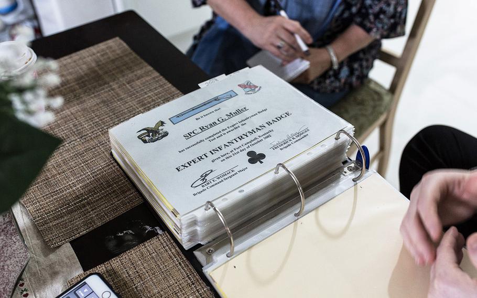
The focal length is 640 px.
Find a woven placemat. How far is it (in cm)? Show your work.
Position in the image: (87, 144)
Edge pixels: (57, 244), (123, 43)
Apparent size = sqrt((123 - 57)^2 + (244 - 43)^2) = 212 px
Physical size ≈ 33.7 cm
Distance = focal length * physical size / apparent size = 640 * 33.7 / 212 = 101.7 cm
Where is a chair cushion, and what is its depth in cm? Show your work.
Position in the image: (364, 106)
Edge pixels: (344, 119), (387, 89)
Apparent size = sqrt((387 - 344)^2 + (119 - 89)^2) = 52 px
Physical size ≈ 12.5 cm
Distance = focal length * physical size / apparent size = 640 * 12.5 / 52 = 153.8 cm
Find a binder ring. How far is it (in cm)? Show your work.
Position in the image: (225, 226)
Edge pixels: (209, 201), (233, 254)
Apparent size = sqrt((233 - 209)^2 + (254 - 201)^2) = 58 px
Physical size ≈ 7.4 cm
Distance = focal length * physical size / apparent size = 640 * 7.4 / 58 = 81.7 cm
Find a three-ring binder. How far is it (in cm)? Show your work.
Position in the image: (297, 184)
Edge pixels: (224, 227), (362, 148)
Apparent size = sqrt((362 - 224)^2 + (227 - 148)^2) = 159 px
Physical size ≈ 20.5 cm
Distance = focal length * physical size / apparent size = 640 * 20.5 / 159 = 82.5 cm
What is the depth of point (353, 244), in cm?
84.3
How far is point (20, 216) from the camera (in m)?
0.915
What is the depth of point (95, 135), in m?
1.024
